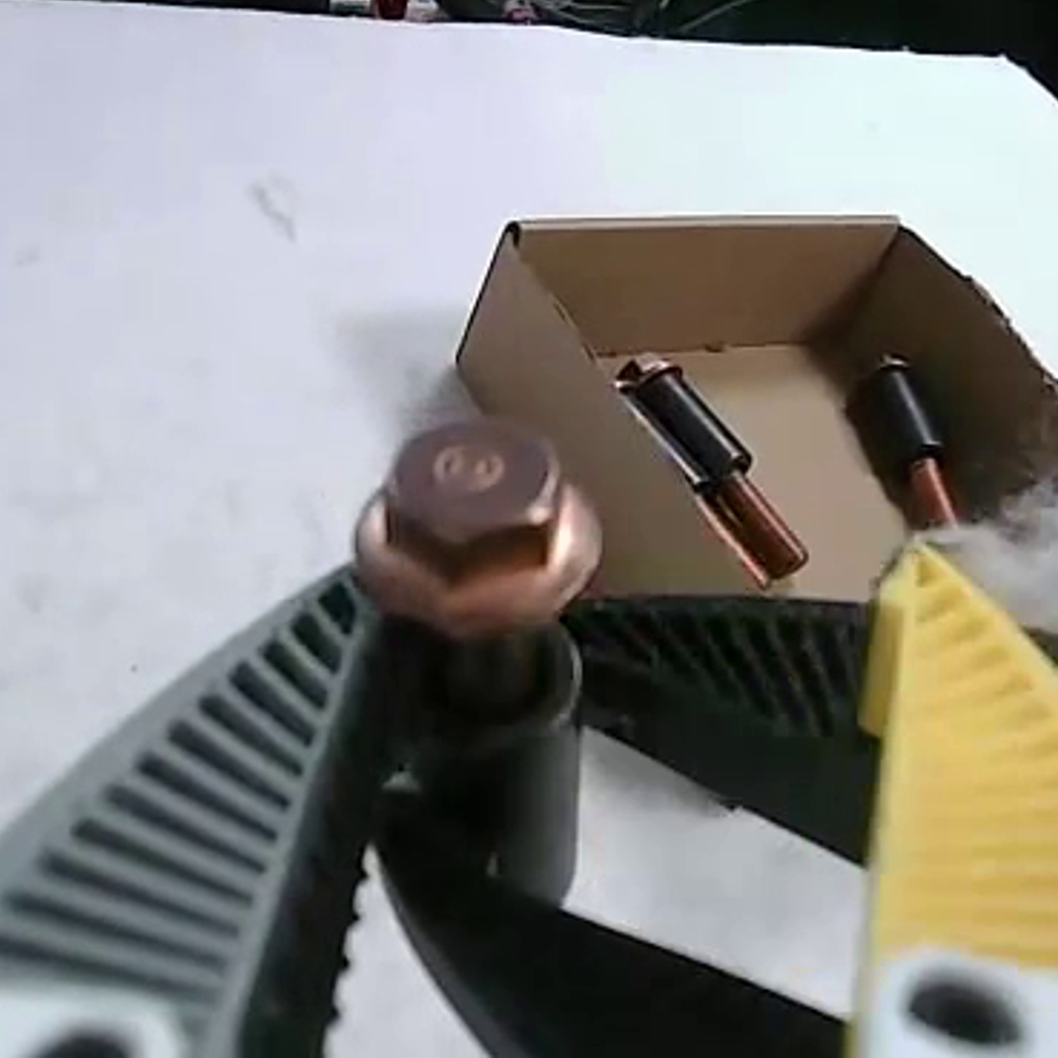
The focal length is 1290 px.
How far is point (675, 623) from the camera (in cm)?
14.6
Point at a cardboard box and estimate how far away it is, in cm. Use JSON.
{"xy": [778, 311], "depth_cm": 41.0}
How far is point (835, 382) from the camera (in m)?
0.415
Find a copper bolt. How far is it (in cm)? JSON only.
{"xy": [477, 540], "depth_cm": 11.0}
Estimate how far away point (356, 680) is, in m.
0.108
